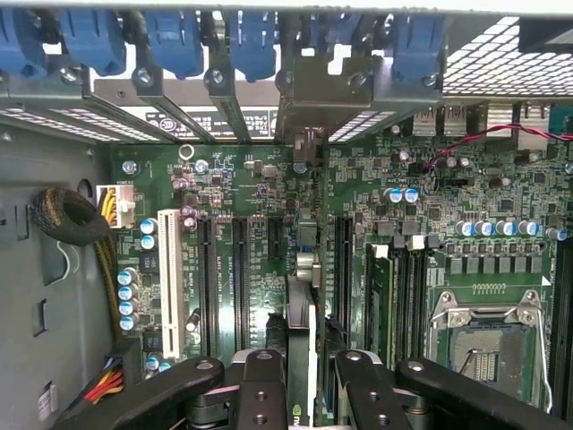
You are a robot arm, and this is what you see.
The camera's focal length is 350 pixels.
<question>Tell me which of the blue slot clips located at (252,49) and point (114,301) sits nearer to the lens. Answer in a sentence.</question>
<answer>Between the blue slot clips located at (252,49) and point (114,301), the one that comes first in depth is the blue slot clips located at (252,49).</answer>
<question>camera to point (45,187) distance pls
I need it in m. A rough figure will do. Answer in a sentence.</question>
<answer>Point (45,187) has a depth from the camera of 0.16 m.</answer>
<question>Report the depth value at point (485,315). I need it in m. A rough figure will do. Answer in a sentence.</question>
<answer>Seen from the camera, point (485,315) lies at a depth of 0.22 m.</answer>
